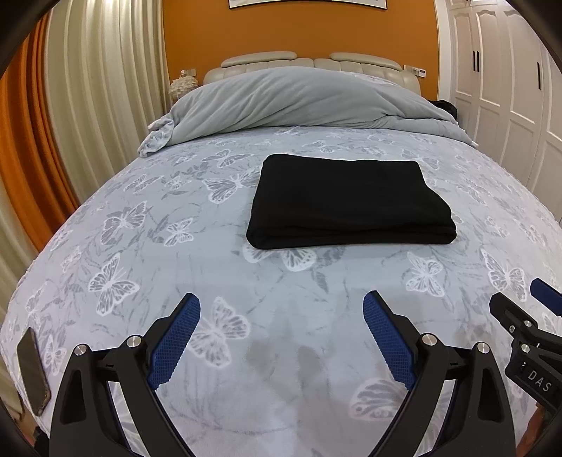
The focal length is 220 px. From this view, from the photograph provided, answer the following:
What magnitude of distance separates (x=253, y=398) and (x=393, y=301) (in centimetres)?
17.3

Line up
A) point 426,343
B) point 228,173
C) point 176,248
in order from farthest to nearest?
point 228,173 > point 176,248 > point 426,343

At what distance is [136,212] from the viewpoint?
396mm

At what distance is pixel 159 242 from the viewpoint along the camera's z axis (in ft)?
1.027

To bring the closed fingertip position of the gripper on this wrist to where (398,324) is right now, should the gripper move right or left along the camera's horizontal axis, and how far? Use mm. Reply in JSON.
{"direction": "right", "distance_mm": 50}

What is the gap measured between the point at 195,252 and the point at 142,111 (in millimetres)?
1830

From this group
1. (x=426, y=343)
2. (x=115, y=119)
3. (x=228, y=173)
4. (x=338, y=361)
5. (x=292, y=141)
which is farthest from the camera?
(x=115, y=119)

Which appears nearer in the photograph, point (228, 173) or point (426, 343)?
point (426, 343)

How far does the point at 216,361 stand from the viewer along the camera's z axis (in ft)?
0.578

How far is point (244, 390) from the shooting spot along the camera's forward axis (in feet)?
0.507

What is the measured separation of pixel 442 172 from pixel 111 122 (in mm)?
1901

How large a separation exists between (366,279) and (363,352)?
9.1 cm

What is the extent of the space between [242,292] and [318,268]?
3.65 inches

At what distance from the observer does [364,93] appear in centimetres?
73.0

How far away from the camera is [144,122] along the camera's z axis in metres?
1.395

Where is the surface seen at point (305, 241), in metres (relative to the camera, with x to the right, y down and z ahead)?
(0.030, 0.007, 0.279)

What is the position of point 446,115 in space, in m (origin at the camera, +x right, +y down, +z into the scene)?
(1.019, -0.747, 0.899)

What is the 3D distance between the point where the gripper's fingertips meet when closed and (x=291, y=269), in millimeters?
131

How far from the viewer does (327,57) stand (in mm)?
1357

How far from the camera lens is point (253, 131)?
83.0 centimetres

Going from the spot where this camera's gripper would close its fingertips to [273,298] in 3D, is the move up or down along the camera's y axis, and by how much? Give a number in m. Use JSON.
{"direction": "down", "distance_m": 0.033}

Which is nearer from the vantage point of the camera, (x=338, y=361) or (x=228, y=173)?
(x=338, y=361)

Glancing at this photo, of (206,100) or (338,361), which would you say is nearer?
(338,361)

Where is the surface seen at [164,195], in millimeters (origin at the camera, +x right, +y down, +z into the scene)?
(-268, -92, 440)

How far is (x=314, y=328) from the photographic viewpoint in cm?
20.0

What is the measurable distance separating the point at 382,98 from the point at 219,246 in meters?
0.948

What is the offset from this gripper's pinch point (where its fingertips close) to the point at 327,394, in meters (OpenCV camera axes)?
(0.039, 0.100, 0.018)
